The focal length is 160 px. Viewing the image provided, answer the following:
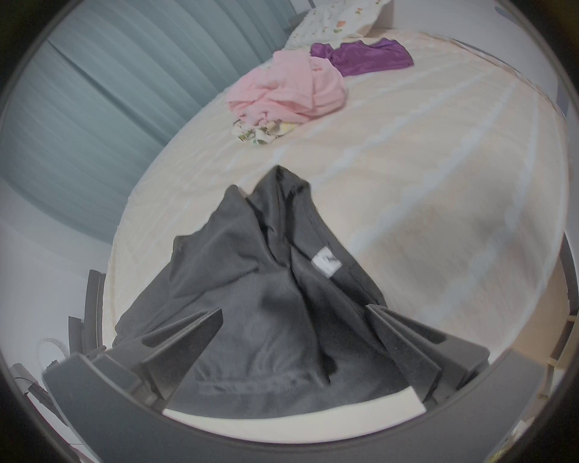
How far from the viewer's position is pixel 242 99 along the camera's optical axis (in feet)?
0.698

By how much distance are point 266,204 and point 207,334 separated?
11.6cm

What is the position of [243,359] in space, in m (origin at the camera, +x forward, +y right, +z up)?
(0.107, -0.039, -0.108)

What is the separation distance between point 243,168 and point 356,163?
16.1 centimetres

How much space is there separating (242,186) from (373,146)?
0.170 metres

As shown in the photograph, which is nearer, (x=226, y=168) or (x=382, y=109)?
(x=382, y=109)

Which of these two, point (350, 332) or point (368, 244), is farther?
point (368, 244)

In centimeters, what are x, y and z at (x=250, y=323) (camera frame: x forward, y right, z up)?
(12.0, -3.3, -7.8)

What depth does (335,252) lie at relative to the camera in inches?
4.78

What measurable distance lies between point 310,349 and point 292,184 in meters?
0.147

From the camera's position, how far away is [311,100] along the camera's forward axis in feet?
0.546

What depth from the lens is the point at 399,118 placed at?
0.458ft

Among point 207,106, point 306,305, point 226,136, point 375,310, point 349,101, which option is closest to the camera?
point 375,310

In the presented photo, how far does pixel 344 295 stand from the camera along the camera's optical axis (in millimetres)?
103

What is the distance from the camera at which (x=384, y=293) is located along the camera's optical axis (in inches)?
3.74

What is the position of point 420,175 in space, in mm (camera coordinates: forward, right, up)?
(110, 118, 51)

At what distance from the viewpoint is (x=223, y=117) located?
1.353ft

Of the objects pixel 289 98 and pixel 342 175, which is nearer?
pixel 342 175

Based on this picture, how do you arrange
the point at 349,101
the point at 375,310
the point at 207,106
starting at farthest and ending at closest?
the point at 207,106
the point at 349,101
the point at 375,310

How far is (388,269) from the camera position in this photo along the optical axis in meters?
0.100

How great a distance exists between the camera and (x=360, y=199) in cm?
12.9

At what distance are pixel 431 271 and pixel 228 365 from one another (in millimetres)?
181

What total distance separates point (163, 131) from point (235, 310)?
1.644m
